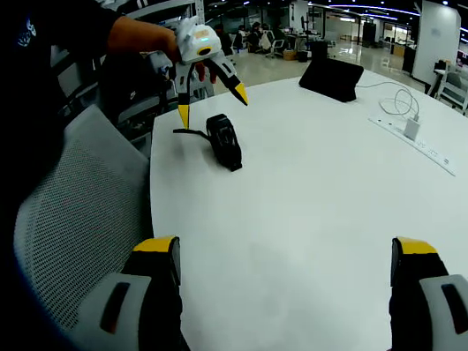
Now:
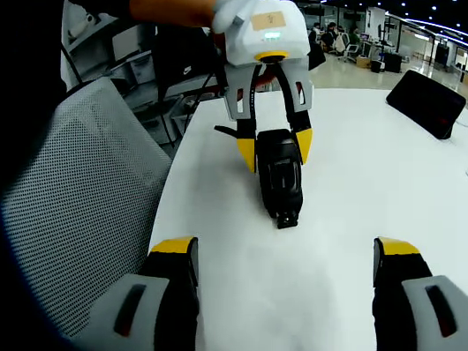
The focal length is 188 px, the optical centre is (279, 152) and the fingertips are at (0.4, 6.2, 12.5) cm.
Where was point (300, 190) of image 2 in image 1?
[238, 143]
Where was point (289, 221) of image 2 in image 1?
[236, 165]
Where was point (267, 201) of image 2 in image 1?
[220, 156]
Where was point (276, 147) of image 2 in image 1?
[218, 122]
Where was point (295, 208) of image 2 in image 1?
[238, 155]
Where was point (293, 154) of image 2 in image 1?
[228, 124]
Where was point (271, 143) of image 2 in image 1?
[215, 121]
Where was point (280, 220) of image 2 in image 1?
[230, 165]
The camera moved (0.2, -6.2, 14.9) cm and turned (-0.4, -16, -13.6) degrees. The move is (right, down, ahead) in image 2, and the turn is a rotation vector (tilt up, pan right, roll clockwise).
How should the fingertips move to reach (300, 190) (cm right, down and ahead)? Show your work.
Same point in image 1: (238, 143)
Lens distortion: small
With the camera's turn undone = (238, 143) rotated by (0.4, 16, 13.6) degrees = (294, 139)
Shift in y = 139 - 190 = -51 px
Pixels from centre = 139 - 152 = -13 px
Depth = (focal length * move down - pixels from centre * move ahead) / shift = (188 * (-6.2) - (-13) * 14.9) / (-51) = (-1165.6 - (-193.7)) / (-51) = -971.9 / (-51) = 19.1 cm
Right of the camera ~ 2.2 cm
Down from the camera ~ 4.0 cm
From the fingertips = (right, down, depth) - fingertips = (2.2, 4.0, 19.1) - (0.4, 6.2, 12.5) = (1.8, -2.2, 6.6) cm
Would the fingertips close on that exact spot? no
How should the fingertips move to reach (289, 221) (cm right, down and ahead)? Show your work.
Same point in image 1: (236, 165)
Lens distortion: small
With the camera's turn undone = (236, 165) rotated by (0.4, 16, 13.6) degrees = (287, 159)
Shift in y = 159 - 221 = -62 px
Pixels from centre = 159 - 152 = 7 px
Depth = (focal length * move down - pixels from centre * move ahead) / shift = (188 * (-6.2) - 7 * 14.9) / (-62) = (-1165.6 - 104.3) / (-62) = -1269.9 / (-62) = 20.5 cm
Right of the camera ~ 1.1 cm
Down from the camera ~ 8.0 cm
From the fingertips = (right, down, depth) - fingertips = (1.1, 8.0, 20.5) - (0.4, 6.2, 12.5) = (0.7, 1.8, 8.0) cm
Would the fingertips close on that exact spot? no
